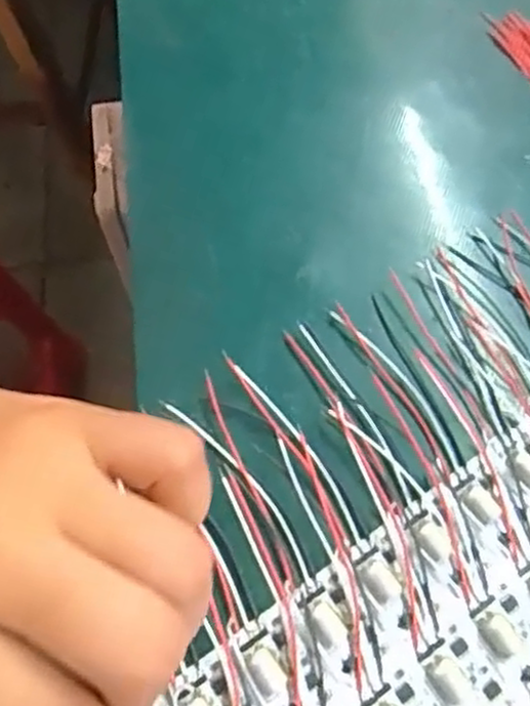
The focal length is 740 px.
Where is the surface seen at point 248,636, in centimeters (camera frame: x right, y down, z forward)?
(-0.5, 9.0, 24.7)

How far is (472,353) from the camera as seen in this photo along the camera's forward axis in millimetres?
299

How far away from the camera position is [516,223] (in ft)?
1.05

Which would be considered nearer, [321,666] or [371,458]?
[321,666]

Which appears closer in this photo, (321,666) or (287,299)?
(321,666)

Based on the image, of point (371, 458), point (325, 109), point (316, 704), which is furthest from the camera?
point (325, 109)

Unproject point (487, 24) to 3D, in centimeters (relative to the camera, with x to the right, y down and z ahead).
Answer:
(12.3, -18.2, 38.9)

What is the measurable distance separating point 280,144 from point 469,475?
177mm

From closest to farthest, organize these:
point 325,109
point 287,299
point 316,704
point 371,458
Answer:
point 316,704 → point 371,458 → point 287,299 → point 325,109

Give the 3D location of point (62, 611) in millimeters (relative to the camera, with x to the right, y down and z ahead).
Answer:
(-41, 52, 163)

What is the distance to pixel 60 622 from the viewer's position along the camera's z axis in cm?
16.3

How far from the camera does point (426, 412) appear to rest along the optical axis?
0.28m

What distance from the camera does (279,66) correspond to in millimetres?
379

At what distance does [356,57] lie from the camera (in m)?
0.38

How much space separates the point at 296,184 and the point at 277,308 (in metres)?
0.07

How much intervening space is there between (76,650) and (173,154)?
0.24 m

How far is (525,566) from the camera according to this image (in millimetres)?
255

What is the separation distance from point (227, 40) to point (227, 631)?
292 millimetres

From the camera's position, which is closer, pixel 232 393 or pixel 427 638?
pixel 427 638

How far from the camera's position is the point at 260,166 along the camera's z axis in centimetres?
34.0

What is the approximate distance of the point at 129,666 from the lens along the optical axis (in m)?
0.16

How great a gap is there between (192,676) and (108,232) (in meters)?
0.23

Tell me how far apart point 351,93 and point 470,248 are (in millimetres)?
108
